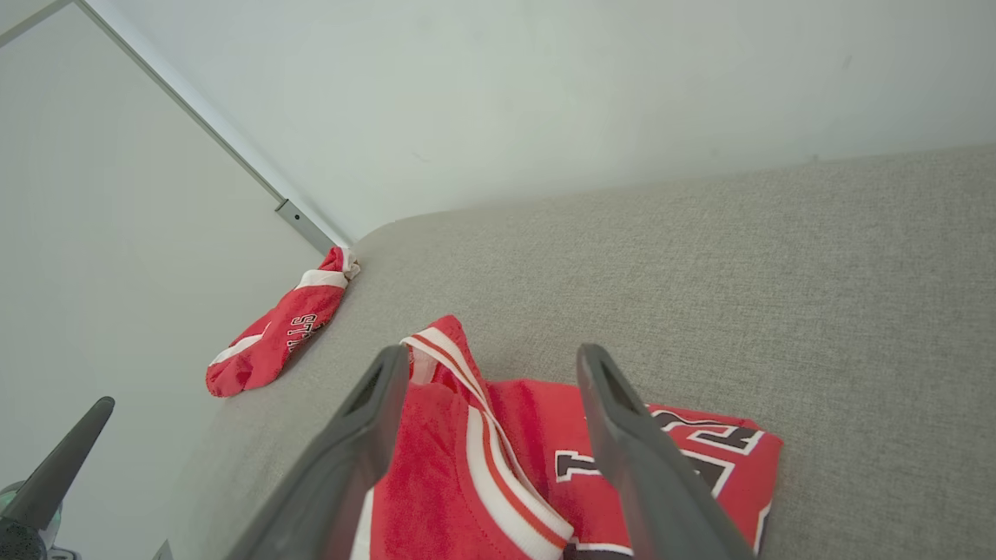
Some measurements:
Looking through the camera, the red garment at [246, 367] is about 47.8 cm away.
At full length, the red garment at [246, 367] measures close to 23.9 cm.
